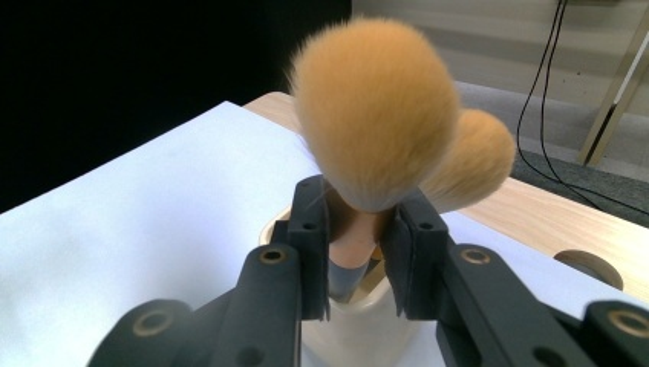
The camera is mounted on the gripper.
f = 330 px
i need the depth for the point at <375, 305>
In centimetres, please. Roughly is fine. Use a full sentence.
As far as I can tell, the point at <375, 305> is 15 centimetres from the camera.

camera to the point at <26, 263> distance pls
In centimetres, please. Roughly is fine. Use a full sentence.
Measured from the camera, the point at <26, 263> is 35 centimetres away.

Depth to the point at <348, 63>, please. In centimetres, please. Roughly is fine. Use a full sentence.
The point at <348, 63> appears at a camera distance of 6 centimetres.

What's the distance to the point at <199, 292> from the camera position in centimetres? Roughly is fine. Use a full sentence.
The distance between the lens and the point at <199, 292> is 30 centimetres.

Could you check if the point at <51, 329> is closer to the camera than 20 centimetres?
No.

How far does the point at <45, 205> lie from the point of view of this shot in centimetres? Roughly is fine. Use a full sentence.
Measured from the camera, the point at <45, 205> is 42 centimetres away.

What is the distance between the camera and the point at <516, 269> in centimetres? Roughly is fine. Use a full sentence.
In camera coordinates, the point at <516, 269> has a depth of 27 centimetres.

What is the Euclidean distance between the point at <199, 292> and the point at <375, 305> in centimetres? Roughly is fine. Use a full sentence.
The straight-line distance between the point at <199, 292> and the point at <375, 305> is 20 centimetres.

